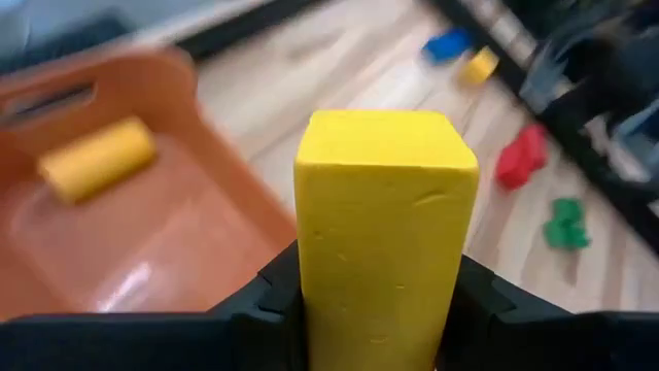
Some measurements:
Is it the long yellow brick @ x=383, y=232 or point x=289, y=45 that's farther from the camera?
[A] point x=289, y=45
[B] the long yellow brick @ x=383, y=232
[A]
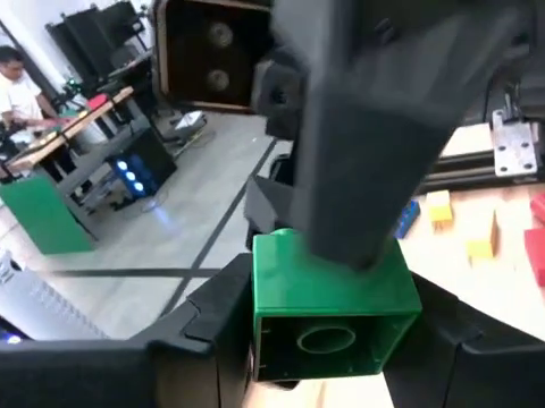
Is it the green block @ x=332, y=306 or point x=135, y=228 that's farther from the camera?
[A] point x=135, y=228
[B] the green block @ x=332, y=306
[A]
